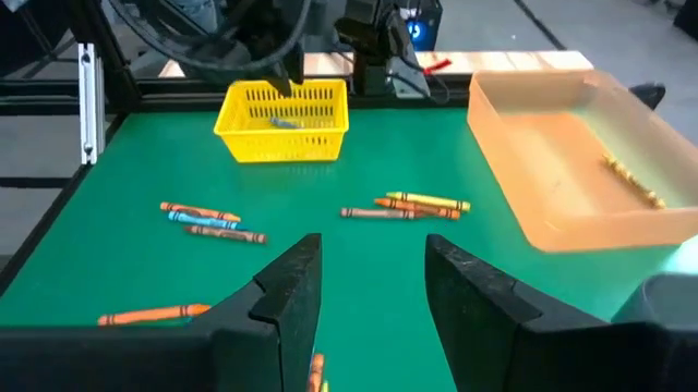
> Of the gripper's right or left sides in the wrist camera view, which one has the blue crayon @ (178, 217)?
left
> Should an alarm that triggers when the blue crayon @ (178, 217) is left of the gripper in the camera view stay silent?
no
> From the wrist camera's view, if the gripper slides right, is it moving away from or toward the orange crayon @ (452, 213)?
toward
